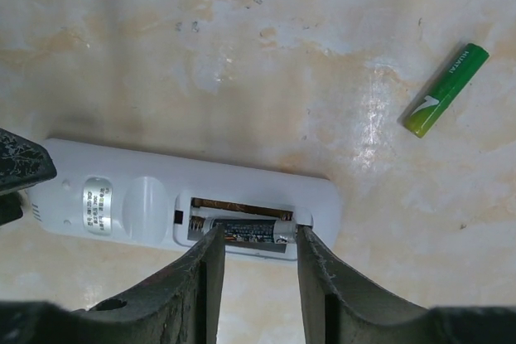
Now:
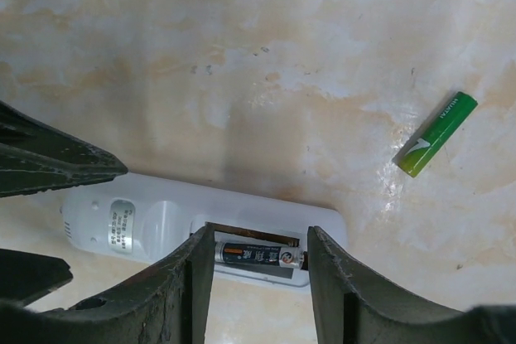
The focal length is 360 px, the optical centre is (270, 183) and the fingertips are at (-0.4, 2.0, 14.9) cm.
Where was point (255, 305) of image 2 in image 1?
[256, 279]
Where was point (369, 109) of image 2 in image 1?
[374, 65]
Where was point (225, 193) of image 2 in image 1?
[214, 166]
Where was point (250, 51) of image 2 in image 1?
[241, 4]
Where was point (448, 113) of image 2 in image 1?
[458, 68]
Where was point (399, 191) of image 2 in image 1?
[405, 153]
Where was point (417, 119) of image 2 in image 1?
[424, 74]
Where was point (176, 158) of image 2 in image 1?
[161, 128]
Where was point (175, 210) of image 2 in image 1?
[157, 187]
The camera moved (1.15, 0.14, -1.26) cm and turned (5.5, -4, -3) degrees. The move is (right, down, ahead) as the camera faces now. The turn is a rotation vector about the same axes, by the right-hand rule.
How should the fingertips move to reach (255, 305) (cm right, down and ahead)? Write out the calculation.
Match in image 1: (256, 279)
Lens distortion: small
Corrected for the turn = (256, 279) rotated by (-5.5, 4, 3) degrees = (275, 317)
Disparity in x = 275 - 255 = 20 px
Pixels from centre = 275 - 270 = 5 px
Depth = (focal length * move right - pixels from centre * move ahead) / disparity = (360 * 1.15 - 5 * (-1.26)) / 20 = (414 - (-6.3)) / 20 = 420.3 / 20 = 21.0 cm
Right of the camera = (x - centre x) * depth / focal length = (255 - 270) * 21.0 / 360 = -0.9 cm
Down from the camera = (y - centre y) * depth / focal length = (305 - 183) * 21.0 / 360 = 7.1 cm
Offset = (right, down, depth) - fingertips = (-0.9, 7.1, 21.0) - (-0.4, 2.0, 14.9) = (-0.5, 5.1, 6.1) cm
If I closed now, would that point be between the fingertips? no
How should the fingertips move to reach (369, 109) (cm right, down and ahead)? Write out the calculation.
Match in image 1: (374, 65)
Lens distortion: small
Corrected for the turn = (374, 65) rotated by (-5.5, 4, 3) degrees = (404, 106)
Disparity in x = 404 - 369 = 35 px
Pixels from centre = 404 - 270 = 134 px
Depth = (focal length * move right - pixels from centre * move ahead) / disparity = (360 * 1.15 - 134 * (-1.26)) / 35 = (414 - (-168.84)) / 35 = 582.84 / 35 = 16.7 cm
Right of the camera = (x - centre x) * depth / focal length = (369 - 270) * 16.7 / 360 = 4.6 cm
Down from the camera = (y - centre y) * depth / focal length = (109 - 183) * 16.7 / 360 = -3.4 cm
Offset = (right, down, depth) - fingertips = (4.6, -3.4, 16.7) - (-0.4, 2.0, 14.9) = (5.0, -5.4, 1.8) cm
If I closed now, would that point be between the fingertips? no
